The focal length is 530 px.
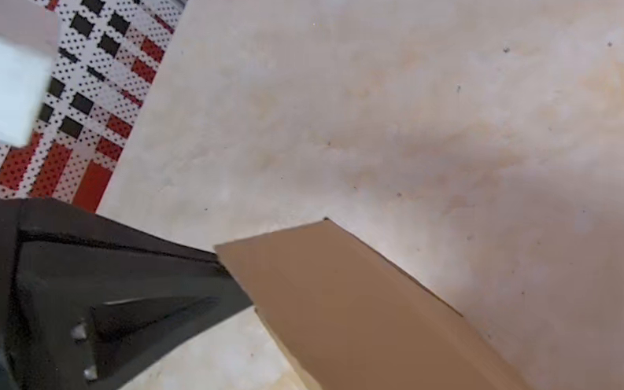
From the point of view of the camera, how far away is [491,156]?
0.380 m

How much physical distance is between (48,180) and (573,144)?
1.992ft

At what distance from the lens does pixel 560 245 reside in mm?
317

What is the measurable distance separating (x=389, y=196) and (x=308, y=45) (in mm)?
214

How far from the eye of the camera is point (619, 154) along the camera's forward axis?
31.6 centimetres

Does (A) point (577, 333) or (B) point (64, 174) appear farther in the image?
(B) point (64, 174)

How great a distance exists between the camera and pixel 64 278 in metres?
0.197

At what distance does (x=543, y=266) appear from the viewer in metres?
0.320

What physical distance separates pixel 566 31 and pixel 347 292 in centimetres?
29.5

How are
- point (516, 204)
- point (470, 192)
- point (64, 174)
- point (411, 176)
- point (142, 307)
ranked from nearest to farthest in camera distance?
point (142, 307), point (516, 204), point (470, 192), point (411, 176), point (64, 174)

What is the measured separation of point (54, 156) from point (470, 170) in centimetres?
52.9

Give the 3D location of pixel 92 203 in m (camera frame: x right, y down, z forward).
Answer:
(-0.255, 0.015, 0.760)

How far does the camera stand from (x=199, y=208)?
22.62 inches

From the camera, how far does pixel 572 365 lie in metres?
0.282

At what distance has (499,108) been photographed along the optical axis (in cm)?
39.3

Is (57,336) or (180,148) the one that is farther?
(180,148)

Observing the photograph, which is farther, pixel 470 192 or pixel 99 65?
pixel 99 65

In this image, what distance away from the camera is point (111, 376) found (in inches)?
8.86

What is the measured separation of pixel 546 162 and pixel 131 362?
0.274 m

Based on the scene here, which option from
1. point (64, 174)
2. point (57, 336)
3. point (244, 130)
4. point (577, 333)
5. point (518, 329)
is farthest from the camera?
point (64, 174)

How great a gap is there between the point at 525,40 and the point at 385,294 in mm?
288

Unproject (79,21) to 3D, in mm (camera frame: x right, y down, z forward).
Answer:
(-256, -186, 750)

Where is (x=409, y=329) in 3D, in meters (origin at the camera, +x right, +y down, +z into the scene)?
(0.036, 0.045, 0.186)
